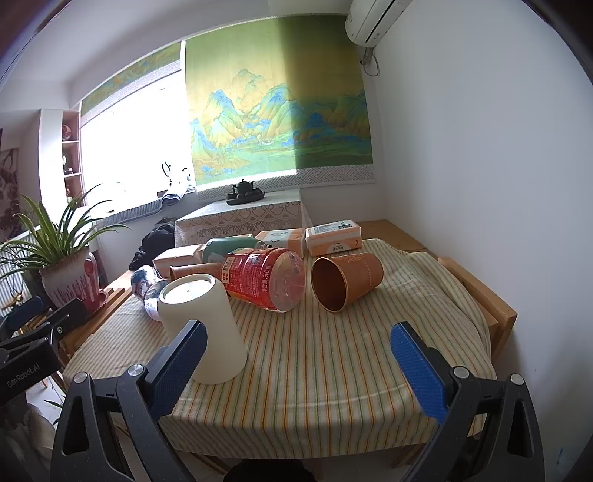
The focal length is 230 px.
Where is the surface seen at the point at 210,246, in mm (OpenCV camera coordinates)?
(-159, -19, 397)

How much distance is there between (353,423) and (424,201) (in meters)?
1.324

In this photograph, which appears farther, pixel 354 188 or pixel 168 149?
pixel 168 149

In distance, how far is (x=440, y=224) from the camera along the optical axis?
1.035m

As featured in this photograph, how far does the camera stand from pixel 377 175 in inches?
67.14

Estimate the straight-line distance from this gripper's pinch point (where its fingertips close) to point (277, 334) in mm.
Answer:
153

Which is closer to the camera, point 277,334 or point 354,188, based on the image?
point 277,334

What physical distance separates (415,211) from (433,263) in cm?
108.5

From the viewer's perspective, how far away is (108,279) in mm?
2059

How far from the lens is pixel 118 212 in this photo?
177.4 cm

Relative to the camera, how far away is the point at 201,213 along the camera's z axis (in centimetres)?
120.6

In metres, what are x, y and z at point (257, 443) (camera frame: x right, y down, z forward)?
(-0.036, 0.170, 0.153)

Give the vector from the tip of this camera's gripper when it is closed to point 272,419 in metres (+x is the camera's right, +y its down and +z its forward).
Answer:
(-0.022, 0.103, 0.029)

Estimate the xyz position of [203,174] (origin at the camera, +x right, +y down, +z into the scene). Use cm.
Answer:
(-78.0, -68.0, 170.1)

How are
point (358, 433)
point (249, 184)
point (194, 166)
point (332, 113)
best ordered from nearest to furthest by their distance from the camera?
point (358, 433) → point (249, 184) → point (332, 113) → point (194, 166)

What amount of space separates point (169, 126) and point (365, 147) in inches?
78.74

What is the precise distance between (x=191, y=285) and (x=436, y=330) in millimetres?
267

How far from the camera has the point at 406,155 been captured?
1.275 m

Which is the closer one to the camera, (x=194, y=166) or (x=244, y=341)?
(x=244, y=341)

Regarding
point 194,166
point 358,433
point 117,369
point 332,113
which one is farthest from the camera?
point 194,166

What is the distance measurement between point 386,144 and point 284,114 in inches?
32.28

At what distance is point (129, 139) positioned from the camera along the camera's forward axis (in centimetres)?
187.5

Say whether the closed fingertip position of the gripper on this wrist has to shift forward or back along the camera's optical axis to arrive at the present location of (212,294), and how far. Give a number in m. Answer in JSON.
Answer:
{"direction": "forward", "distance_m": 0.058}

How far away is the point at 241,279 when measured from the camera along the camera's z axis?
290mm

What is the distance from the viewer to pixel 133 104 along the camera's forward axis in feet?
5.924

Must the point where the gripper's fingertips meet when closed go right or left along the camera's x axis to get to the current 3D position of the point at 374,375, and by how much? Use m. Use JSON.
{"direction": "right", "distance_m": 0.073}

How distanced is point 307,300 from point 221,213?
93.5 centimetres
